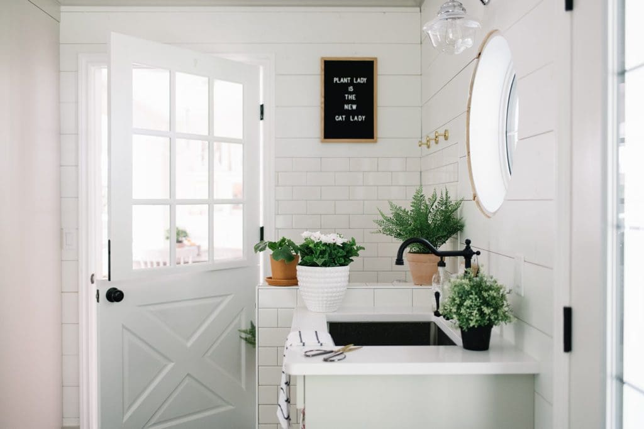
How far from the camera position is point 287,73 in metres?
3.07

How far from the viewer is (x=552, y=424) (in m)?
1.34

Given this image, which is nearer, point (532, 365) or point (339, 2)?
point (532, 365)

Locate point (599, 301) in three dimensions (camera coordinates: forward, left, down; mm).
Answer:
(1140, -639, 201)

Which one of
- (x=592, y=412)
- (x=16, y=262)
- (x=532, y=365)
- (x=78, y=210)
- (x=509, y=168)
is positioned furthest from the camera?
(x=78, y=210)

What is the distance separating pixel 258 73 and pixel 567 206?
7.20ft

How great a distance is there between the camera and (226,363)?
9.53ft

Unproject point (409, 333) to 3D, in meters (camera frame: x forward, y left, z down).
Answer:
(2.04, -0.36, 0.49)

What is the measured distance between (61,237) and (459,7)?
2544 millimetres

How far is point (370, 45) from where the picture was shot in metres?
3.09

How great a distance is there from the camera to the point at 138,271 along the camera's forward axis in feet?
8.34

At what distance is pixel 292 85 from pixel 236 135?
49cm

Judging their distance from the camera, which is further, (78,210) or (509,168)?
(78,210)

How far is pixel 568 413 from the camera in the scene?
50.4 inches

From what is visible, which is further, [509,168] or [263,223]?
[263,223]

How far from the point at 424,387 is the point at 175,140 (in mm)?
1880

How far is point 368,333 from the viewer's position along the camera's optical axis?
204 cm

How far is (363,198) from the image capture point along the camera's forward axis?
3.09m

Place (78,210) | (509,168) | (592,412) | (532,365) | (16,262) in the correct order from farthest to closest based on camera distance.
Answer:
(78,210)
(16,262)
(509,168)
(532,365)
(592,412)

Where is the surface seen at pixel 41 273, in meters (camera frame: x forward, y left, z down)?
(2.76, 1.57, 0.33)

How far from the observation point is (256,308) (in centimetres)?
219

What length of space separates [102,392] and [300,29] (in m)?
2.35

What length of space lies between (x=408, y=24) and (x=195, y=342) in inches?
90.7
